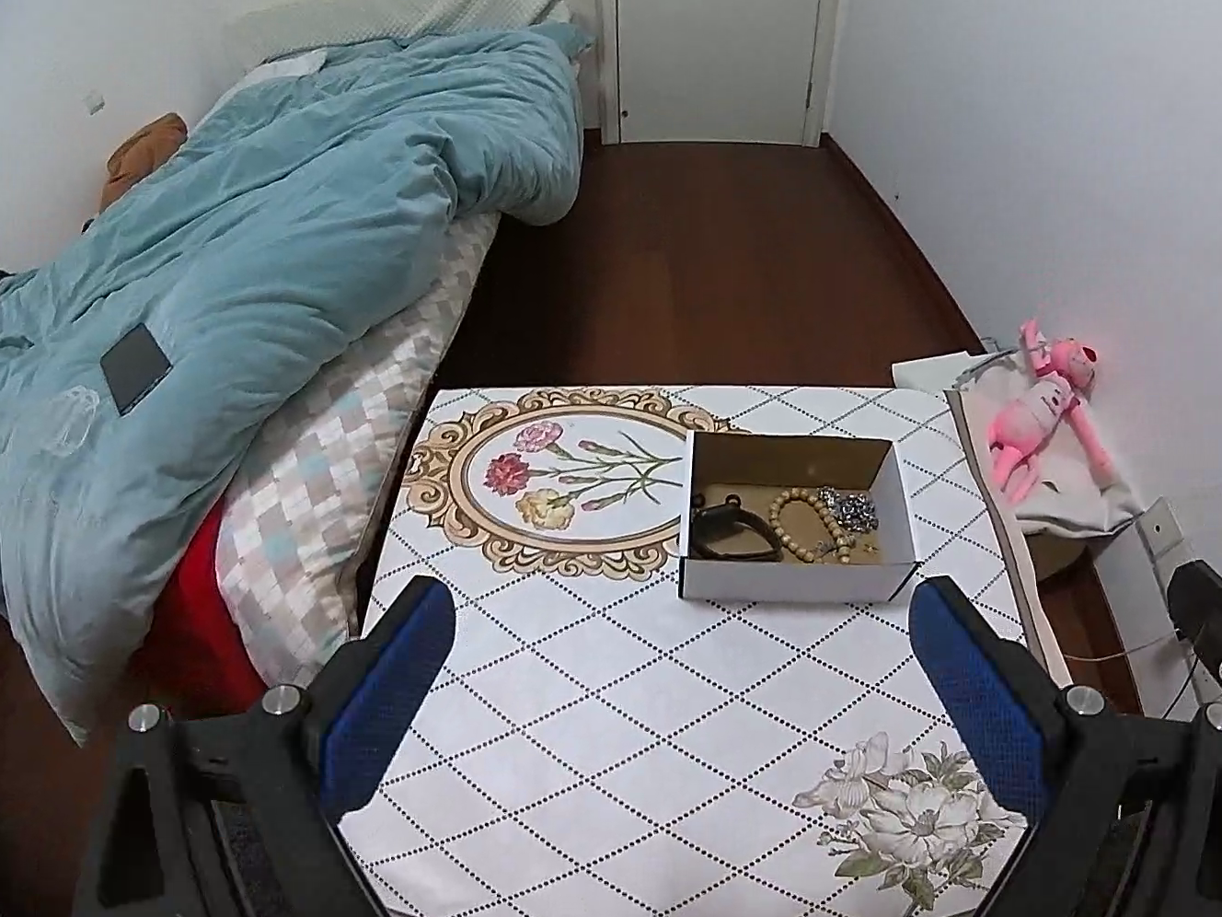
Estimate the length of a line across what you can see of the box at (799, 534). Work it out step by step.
Physical span: about 13.6 cm
Endpoints: (797, 602), (802, 435)
Span in pixels = sqrt((802 - 797)^2 + (602 - 435)^2) = 167 px
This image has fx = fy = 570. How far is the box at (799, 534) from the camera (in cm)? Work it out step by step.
Depth = focal length * physical span / span in pixels = 570 * 13.6 / 167 = 46.4 cm
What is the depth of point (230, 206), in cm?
72.1
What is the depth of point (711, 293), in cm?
142.9
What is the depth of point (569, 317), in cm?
135.2
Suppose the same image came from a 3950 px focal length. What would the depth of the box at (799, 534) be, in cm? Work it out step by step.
Depth = focal length * physical span / span in pixels = 3950 * 13.6 / 167 = 321.7 cm
